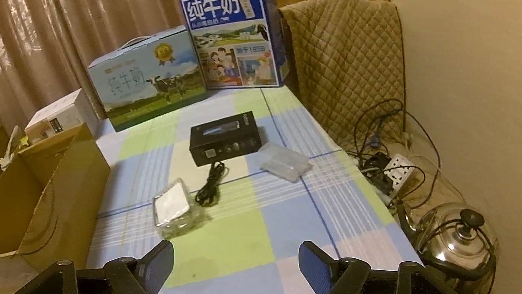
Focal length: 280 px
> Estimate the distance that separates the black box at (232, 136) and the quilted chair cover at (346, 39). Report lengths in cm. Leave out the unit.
53.4
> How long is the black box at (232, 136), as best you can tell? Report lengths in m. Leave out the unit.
0.123
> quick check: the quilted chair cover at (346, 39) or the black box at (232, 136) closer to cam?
black box
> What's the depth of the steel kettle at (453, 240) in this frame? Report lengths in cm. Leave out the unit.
42.0
